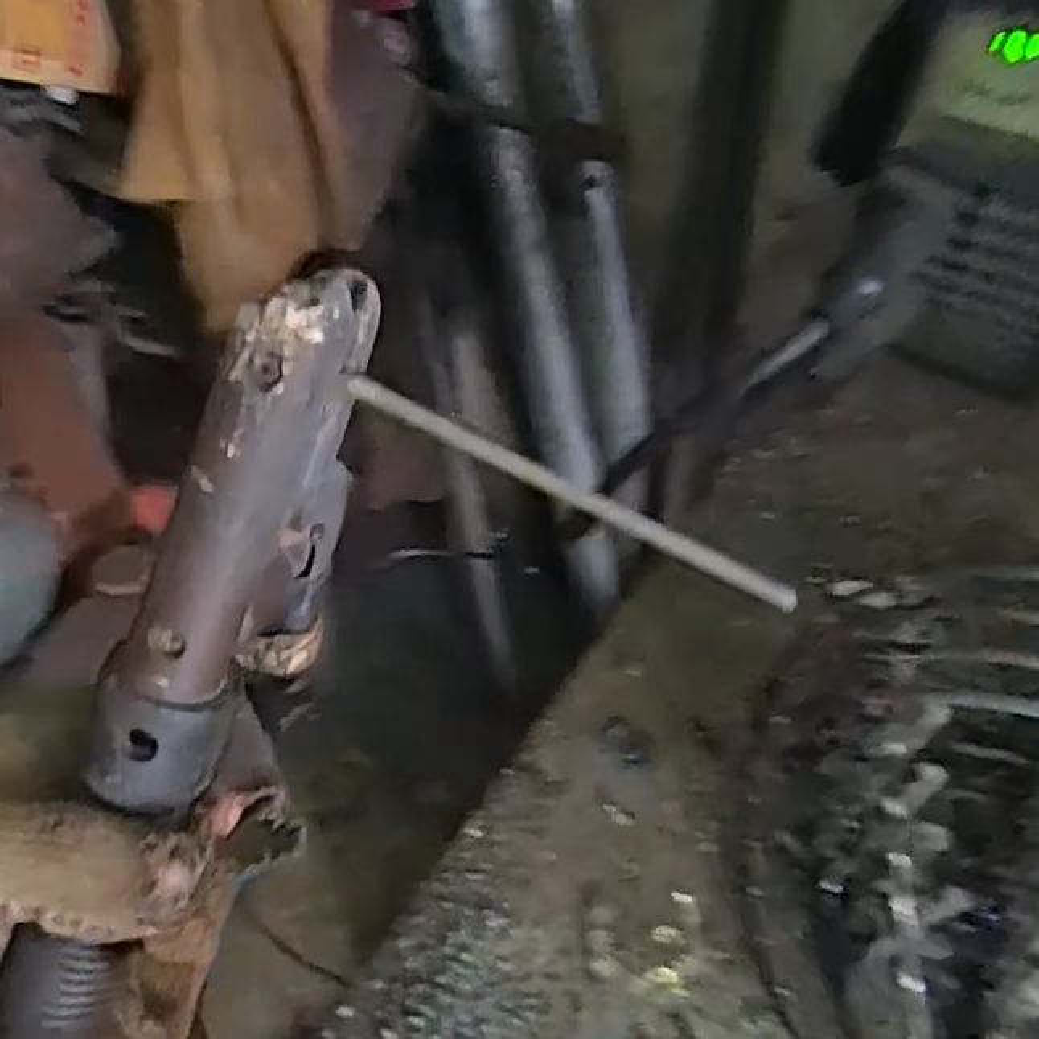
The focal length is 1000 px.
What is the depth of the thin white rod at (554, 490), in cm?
22.9
